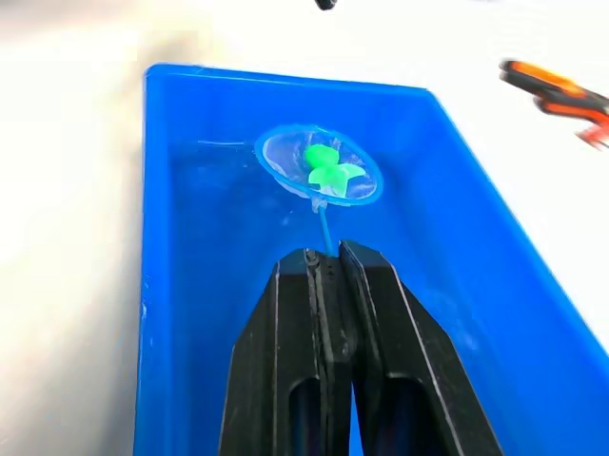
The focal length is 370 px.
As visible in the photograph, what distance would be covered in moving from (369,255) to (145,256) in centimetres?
10.0

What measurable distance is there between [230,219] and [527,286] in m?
0.166

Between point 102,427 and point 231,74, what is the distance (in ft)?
0.625

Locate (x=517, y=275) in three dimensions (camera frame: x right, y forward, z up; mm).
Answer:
(115, 199, -27)

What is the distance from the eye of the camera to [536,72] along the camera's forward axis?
1.568 ft

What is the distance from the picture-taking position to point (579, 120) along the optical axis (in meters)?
0.446

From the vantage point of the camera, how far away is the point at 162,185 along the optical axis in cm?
17.4

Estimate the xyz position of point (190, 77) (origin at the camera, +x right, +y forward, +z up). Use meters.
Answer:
(-0.066, 0.212, 0.085)

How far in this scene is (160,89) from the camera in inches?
8.10

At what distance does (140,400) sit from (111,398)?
6.5cm

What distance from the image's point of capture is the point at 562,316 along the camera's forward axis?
0.178 m

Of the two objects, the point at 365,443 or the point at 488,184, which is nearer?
the point at 365,443

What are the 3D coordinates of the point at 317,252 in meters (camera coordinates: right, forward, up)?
(0.003, 0.081, -0.006)

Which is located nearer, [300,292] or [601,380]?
[300,292]

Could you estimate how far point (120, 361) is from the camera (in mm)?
171

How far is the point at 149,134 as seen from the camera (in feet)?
0.608

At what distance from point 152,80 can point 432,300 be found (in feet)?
0.684

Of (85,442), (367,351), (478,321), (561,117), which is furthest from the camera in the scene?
(561,117)

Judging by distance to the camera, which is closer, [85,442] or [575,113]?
[85,442]

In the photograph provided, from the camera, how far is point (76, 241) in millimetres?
204

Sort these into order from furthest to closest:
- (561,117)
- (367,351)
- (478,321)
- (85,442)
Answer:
1. (561,117)
2. (478,321)
3. (85,442)
4. (367,351)

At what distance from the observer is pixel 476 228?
0.222 meters

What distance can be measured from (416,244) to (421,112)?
0.094m
